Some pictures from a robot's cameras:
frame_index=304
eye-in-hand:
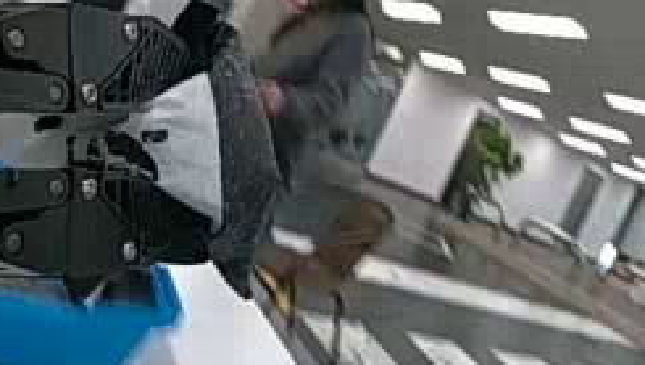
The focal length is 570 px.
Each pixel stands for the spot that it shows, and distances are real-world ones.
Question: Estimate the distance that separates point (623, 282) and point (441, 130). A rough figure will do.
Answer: 9 feet

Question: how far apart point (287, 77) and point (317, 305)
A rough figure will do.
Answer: 6 feet

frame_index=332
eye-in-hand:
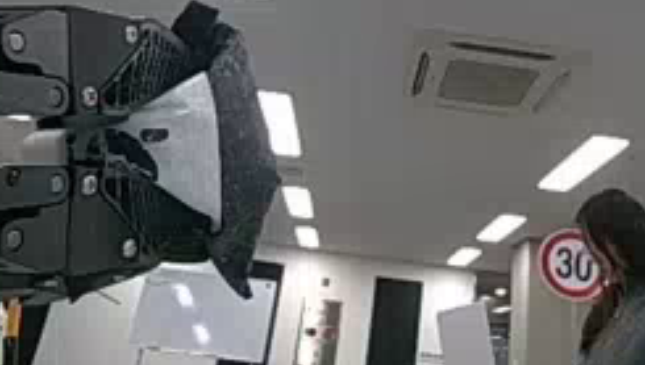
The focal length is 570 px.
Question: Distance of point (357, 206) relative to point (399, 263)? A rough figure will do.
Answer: 7 feet

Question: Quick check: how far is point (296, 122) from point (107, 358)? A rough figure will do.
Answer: 15 feet

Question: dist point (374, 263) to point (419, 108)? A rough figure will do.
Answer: 14 feet

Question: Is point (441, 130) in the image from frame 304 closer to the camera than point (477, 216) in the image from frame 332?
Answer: No

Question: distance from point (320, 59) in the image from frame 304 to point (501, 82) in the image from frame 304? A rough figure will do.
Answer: 19 feet

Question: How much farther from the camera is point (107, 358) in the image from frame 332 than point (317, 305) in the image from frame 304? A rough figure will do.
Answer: 14 feet

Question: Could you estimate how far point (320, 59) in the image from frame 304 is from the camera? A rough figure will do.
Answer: 6 feet

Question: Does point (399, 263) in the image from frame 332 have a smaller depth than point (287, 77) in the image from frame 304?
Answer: No

